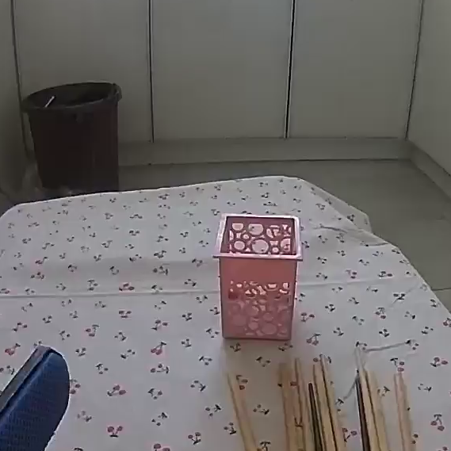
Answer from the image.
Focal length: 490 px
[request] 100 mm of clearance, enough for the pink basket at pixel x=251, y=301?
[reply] Yep
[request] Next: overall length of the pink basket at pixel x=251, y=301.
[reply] The true length of the pink basket at pixel x=251, y=301, not its pixel size, is 12.0 cm.
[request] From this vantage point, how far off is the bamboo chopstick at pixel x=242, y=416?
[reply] The bamboo chopstick at pixel x=242, y=416 has a depth from the camera of 38.3 cm.
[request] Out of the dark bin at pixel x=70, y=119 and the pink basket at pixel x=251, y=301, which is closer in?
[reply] Weighing the dark bin at pixel x=70, y=119 against the pink basket at pixel x=251, y=301 for camera distance, the nearer is the pink basket.
